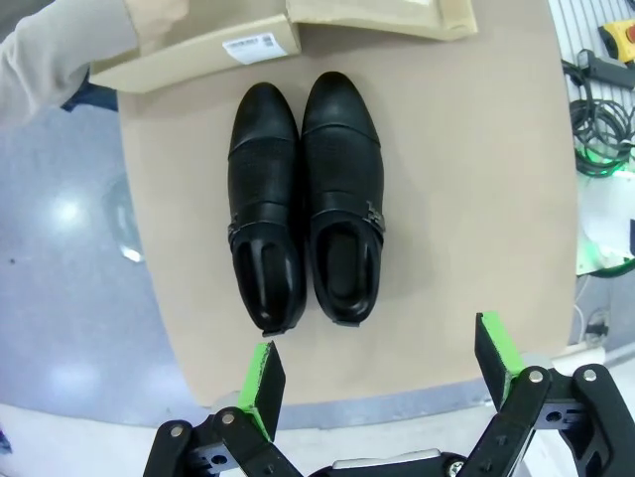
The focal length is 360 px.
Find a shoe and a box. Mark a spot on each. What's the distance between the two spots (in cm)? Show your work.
Shoe: at (340, 141), depth ≈ 36.1 cm
Box: at (223, 35), depth ≈ 27.1 cm
Offset in the image plane ≈ 13.3 cm
Depth offset = 36.1 - 27.1 = 9.0 cm
Distance = √(offset in the image plane² + depth offset²) = √(13.3² + 9.0²) = 16.1 cm
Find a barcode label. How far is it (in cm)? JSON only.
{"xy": [248, 50], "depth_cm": 32.1}
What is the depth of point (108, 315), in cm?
146.0
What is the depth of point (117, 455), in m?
1.560
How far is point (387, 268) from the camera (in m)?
0.432
